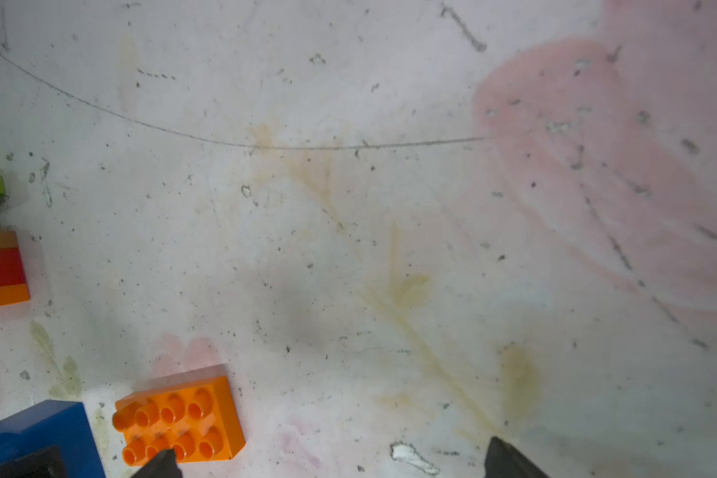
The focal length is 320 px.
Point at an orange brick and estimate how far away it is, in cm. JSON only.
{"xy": [180, 417], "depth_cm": 14.2}
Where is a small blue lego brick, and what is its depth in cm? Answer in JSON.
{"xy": [53, 422], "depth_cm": 11.8}
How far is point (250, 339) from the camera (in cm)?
13.8
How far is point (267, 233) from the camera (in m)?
0.128
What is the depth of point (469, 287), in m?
0.105
